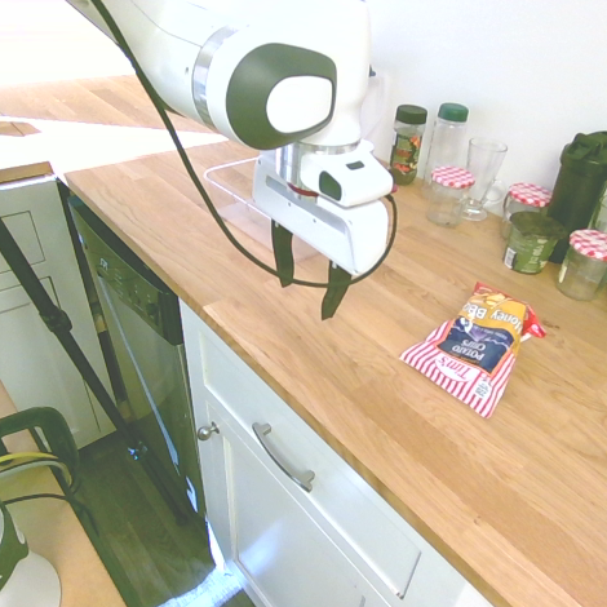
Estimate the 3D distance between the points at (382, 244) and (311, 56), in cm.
19.6
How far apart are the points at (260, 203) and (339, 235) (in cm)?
14.5
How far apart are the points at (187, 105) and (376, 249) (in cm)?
22.2
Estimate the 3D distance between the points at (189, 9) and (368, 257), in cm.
27.2
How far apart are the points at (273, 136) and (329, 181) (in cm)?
8.8
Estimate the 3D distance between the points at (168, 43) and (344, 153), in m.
0.179
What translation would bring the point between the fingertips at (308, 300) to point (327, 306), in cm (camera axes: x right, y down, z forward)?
2.7, 0.9, -4.8
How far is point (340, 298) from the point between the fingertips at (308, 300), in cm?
6.1
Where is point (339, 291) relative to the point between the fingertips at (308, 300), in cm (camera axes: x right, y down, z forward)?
4.1, -1.0, -5.8
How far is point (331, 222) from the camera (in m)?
0.533
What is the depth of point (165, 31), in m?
0.424
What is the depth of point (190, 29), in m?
0.414
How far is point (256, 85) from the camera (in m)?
0.383
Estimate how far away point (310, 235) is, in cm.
56.6
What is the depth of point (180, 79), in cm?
42.1
